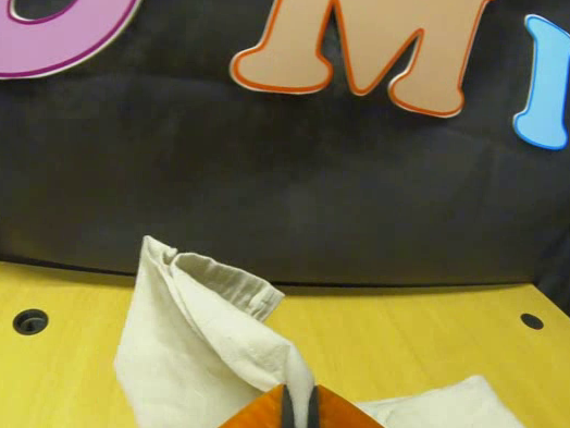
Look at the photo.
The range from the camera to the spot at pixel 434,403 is 0.319 m.
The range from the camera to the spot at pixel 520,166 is 0.474 m.
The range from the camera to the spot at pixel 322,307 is 0.477 m.
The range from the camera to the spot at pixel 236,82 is 0.336 m.
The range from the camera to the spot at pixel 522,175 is 0.484 m.
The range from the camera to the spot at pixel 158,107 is 0.331 m.
